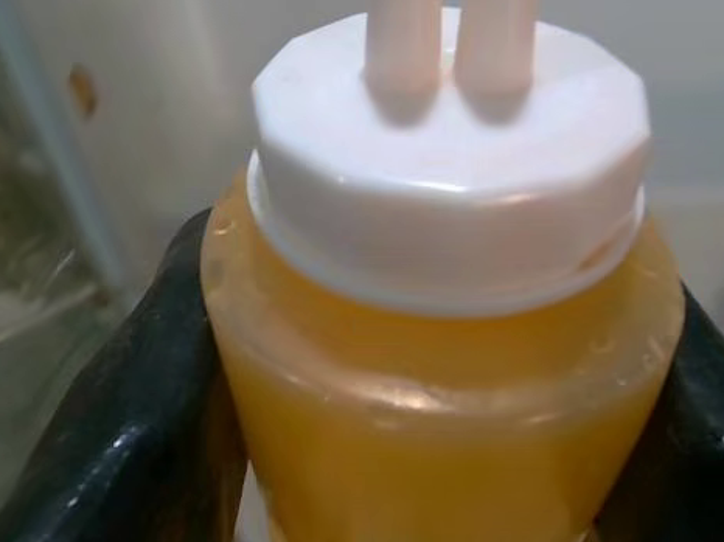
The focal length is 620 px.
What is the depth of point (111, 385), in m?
0.057
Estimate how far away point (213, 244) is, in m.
0.066
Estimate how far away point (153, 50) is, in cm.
22.5
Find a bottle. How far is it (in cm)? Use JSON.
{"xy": [443, 297], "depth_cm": 5.5}
